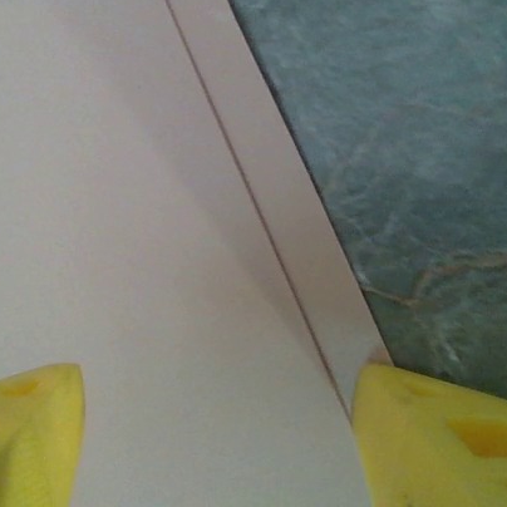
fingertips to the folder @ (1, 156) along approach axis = 6.4 centimeters
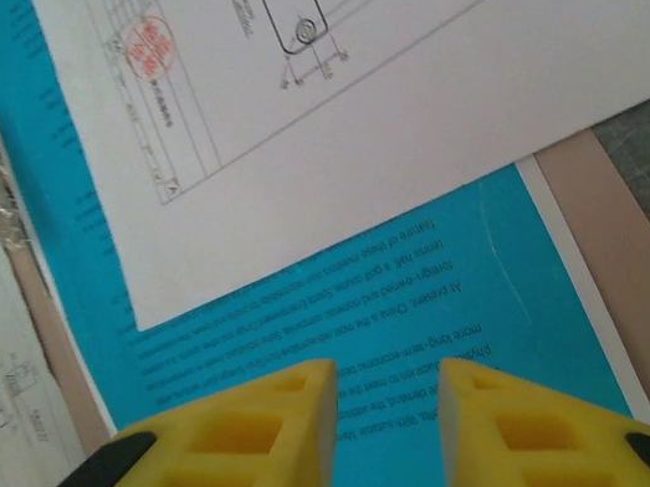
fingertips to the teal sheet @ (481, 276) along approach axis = 4.3 centimeters
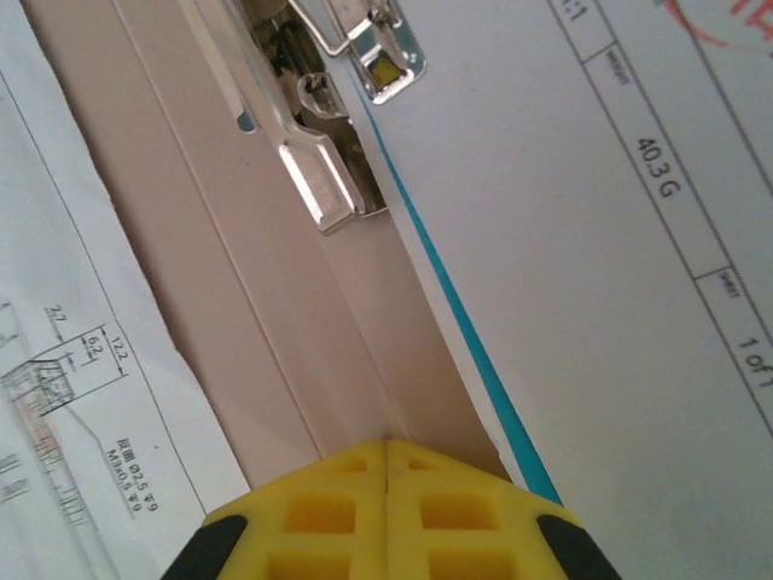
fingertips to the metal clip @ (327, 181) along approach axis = 1.4 centimeters
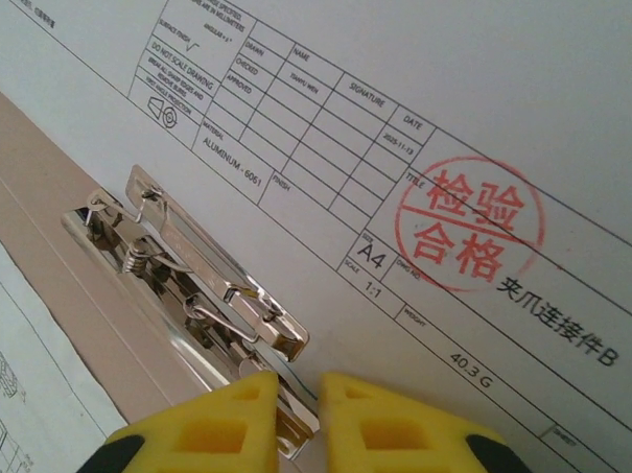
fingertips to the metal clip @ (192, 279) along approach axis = 2.2 centimeters
